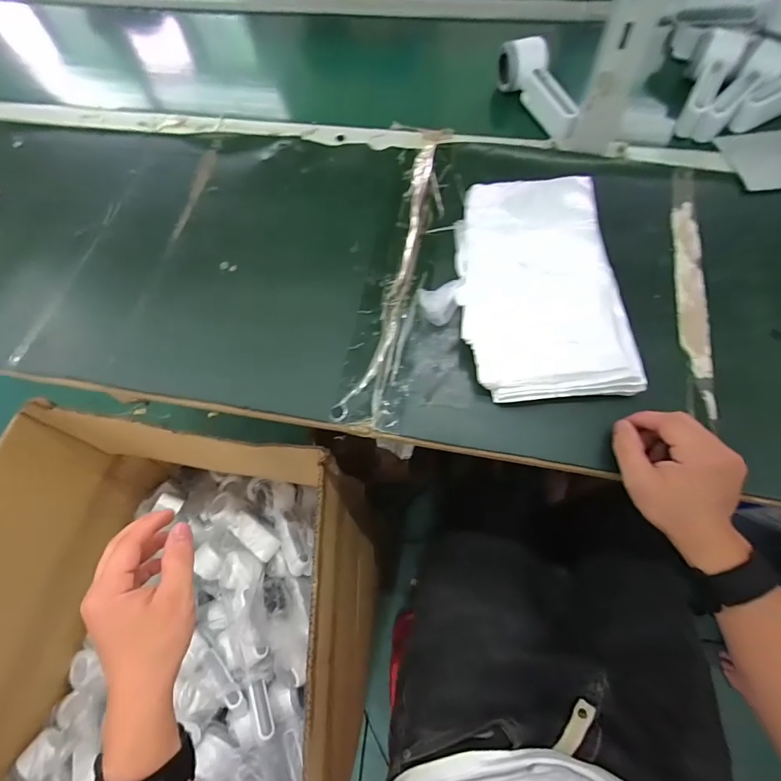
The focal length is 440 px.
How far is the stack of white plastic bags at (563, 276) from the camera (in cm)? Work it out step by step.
Opposite edges: (551, 179), (551, 399)
Actual size ≈ 23.1 cm
Apparent size = 399 - 179 = 220 px
Depth = focal length × actual size / apparent size = 440 × 23.1 / 220 = 46.2 cm
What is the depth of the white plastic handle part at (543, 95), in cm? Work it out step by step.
Opposite edges: (509, 41), (559, 141)
Actual size ≈ 15.0 cm
Apparent size = √((559 - 509)² + (141 - 41)²) = 112 px
Depth = focal length × actual size / apparent size = 440 × 15.0 / 112 = 58.9 cm
